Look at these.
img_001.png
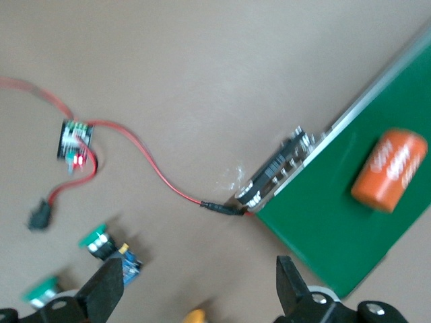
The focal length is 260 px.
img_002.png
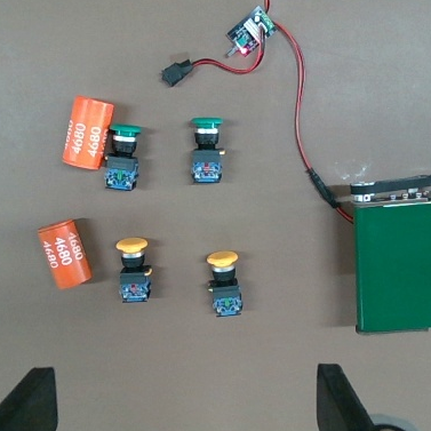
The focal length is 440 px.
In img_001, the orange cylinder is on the right.
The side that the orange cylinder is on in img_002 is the left.
